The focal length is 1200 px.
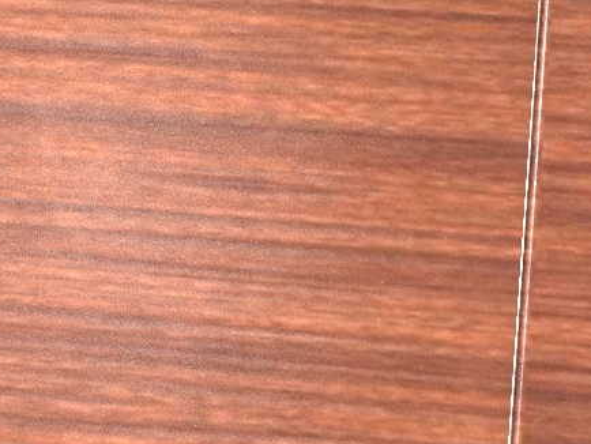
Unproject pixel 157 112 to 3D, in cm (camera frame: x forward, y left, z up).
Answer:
(78, 9, 7)

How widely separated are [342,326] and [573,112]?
20 cm

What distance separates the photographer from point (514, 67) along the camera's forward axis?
76cm

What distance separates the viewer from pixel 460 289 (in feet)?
2.50

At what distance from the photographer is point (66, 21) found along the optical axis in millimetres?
789

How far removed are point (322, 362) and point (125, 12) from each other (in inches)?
10.3

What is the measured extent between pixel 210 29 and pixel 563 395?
324mm

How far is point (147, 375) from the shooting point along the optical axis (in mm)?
782

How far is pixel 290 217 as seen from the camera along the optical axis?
2.53 feet

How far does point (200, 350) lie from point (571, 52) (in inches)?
11.9

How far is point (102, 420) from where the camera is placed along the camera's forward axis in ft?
2.58

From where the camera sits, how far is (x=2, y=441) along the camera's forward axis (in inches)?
31.2

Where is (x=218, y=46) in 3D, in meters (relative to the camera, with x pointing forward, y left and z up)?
(0.78, 0.05, 0.11)

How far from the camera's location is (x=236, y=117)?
776 mm

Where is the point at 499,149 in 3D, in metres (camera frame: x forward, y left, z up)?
(0.76, -0.13, 0.05)

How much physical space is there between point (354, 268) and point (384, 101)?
11 cm

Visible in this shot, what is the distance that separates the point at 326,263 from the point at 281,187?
57 millimetres

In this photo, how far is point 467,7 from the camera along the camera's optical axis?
76 centimetres
